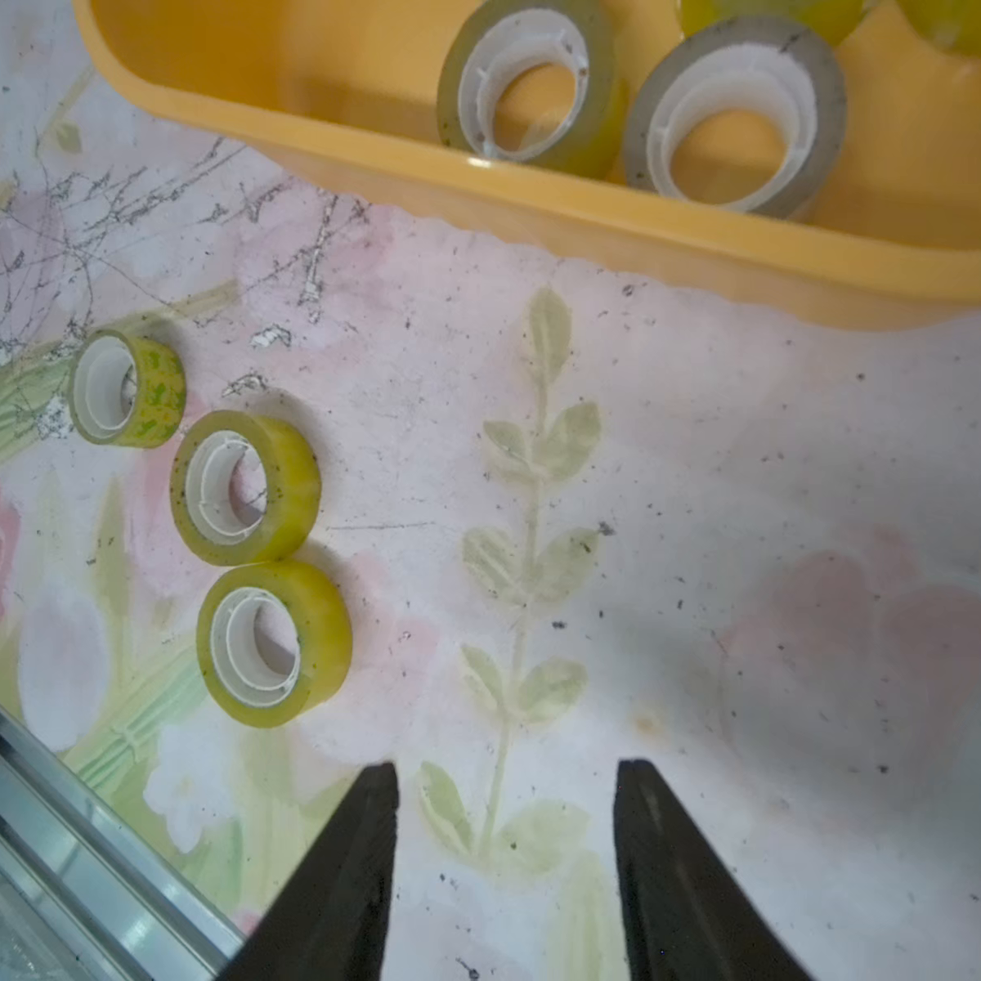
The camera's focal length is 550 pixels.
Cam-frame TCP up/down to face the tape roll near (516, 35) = up
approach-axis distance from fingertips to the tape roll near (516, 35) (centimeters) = 11.9
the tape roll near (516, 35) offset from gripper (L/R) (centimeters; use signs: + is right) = +0.3
